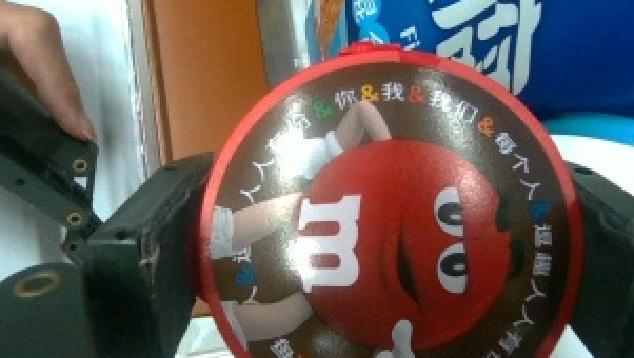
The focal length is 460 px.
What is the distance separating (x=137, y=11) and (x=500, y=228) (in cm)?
17.2

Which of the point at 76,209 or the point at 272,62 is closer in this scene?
the point at 76,209

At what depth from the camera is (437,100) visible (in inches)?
3.03

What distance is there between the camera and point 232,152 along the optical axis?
79mm

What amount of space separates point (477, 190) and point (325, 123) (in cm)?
2.9

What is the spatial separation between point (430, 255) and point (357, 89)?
0.031m

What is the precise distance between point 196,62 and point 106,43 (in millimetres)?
91

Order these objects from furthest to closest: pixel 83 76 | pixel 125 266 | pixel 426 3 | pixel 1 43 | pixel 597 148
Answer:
pixel 597 148
pixel 83 76
pixel 1 43
pixel 426 3
pixel 125 266

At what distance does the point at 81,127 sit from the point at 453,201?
15.2 cm

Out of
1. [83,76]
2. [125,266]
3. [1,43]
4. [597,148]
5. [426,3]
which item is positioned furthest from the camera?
[597,148]

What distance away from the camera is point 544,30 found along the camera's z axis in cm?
9.3

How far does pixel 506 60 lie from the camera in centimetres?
10.1

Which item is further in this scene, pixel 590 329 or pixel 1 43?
pixel 1 43

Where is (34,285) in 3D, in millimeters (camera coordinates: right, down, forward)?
(-40, 15, 65)

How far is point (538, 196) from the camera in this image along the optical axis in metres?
0.078

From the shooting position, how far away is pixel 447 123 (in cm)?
7.8

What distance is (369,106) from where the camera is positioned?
0.256 feet

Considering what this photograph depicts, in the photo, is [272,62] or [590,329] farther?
[272,62]

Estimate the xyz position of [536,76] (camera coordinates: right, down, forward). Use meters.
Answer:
(0.041, -0.019, 0.083)

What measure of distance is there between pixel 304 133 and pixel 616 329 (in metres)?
0.058

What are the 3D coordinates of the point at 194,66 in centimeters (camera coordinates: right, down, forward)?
(-5.1, -4.7, 18.9)

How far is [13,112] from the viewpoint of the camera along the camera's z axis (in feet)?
0.531

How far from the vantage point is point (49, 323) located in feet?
0.187
